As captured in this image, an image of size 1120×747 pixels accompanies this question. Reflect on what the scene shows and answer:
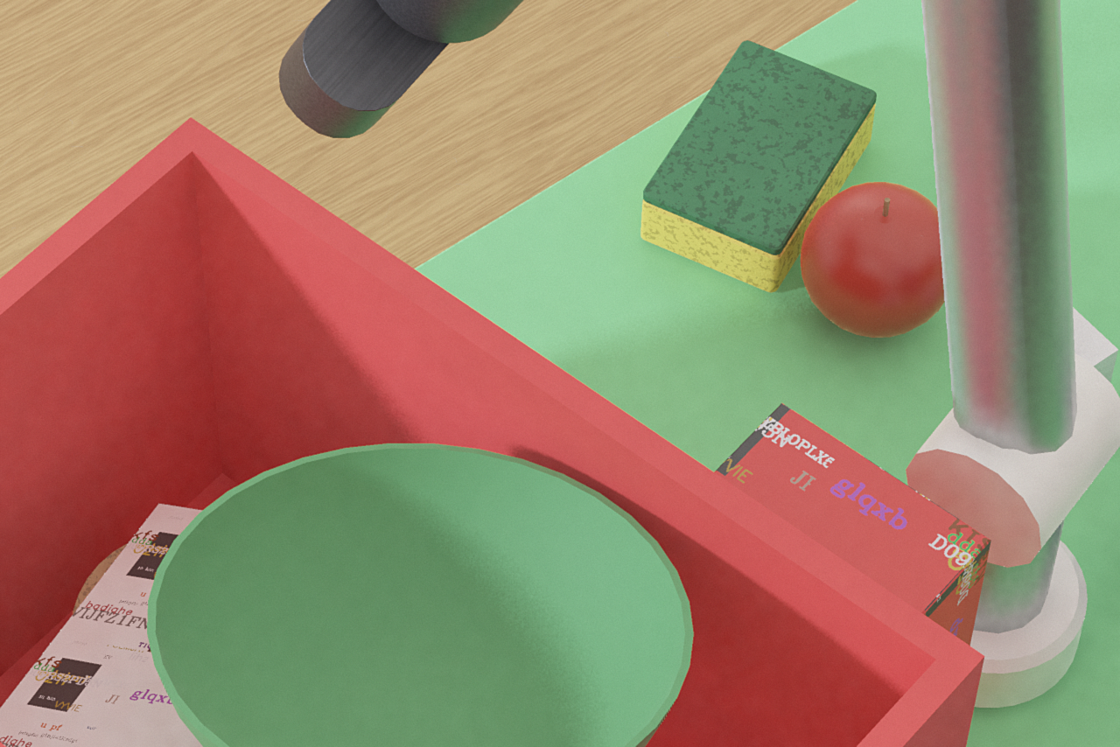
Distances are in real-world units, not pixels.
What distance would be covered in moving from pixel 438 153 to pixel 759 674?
3.821 ft

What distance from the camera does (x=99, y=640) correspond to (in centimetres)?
144.5

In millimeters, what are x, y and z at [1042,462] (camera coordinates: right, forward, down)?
(186, 1444, 34)

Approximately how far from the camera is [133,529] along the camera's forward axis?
1581 mm

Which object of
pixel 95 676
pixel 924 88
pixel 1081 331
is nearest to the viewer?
pixel 95 676

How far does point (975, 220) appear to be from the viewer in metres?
1.353

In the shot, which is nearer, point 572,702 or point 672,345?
point 572,702

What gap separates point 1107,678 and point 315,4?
1.179 metres

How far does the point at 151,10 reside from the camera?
260.5cm

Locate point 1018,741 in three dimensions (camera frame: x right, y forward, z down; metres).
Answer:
(0.190, 1.551, 0.152)

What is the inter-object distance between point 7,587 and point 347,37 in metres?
0.269

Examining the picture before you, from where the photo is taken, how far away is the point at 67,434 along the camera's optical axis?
58.64 inches

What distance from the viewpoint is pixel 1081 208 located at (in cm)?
172.0

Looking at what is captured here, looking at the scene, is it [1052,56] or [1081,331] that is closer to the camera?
[1052,56]

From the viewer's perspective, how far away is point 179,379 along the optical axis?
5.054 ft

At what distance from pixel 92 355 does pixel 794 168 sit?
0.371 m

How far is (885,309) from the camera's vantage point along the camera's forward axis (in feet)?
5.359
